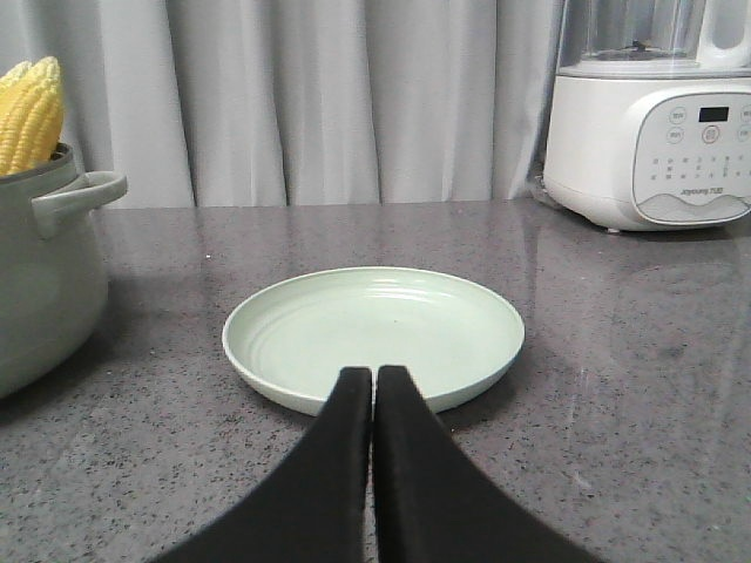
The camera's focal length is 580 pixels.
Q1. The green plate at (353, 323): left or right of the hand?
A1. Left.

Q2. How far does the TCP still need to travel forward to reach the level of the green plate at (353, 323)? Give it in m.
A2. 0.283 m.

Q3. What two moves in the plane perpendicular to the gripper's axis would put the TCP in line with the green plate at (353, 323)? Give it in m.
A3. Left 0.017 m and down 0.123 m.

